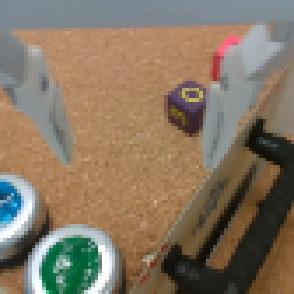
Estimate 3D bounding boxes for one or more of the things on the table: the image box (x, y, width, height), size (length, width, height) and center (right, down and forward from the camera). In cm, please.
- purple cube: [168, 80, 38, 53], [3.6, 3.5, 3.7], [4.3, -3.7, 36.7] cm

